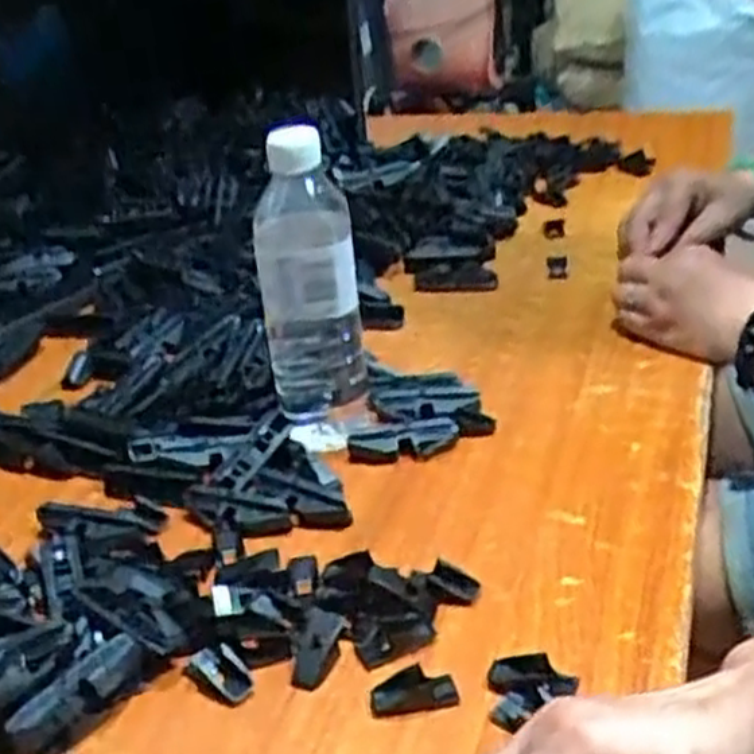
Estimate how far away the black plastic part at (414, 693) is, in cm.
48.8
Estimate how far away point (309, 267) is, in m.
0.614
